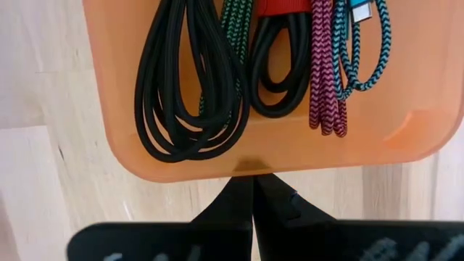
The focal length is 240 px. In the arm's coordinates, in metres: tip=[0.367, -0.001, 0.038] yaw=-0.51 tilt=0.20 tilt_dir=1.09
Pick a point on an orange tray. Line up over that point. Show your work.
Orange tray: at (404, 115)
Where the gripper would land: (246, 150)
Gap right in the image ≈ 0.102 m
Gap up in the image ≈ 0.023 m
Image right, in the arm's axes = (cos(yaw), sin(yaw)) = (cos(-0.51), sin(-0.51)) = (0.873, -0.488)
Image up, in the arm's axes = (-sin(yaw), cos(yaw)) = (0.488, 0.873)
Move = gap right · image right + gap up · image up = 0.102 · (0.873, -0.488) + 0.023 · (0.488, 0.873) = (0.100, -0.030) m
Target = tip + move = (0.367, -0.001) + (0.100, -0.030) = (0.467, -0.031) m
Length of the move = √(0.100² + (-0.030)²) = 0.104 m
Lined up already (within 0.02 m)? 0.104 ≥ 0.02, so no
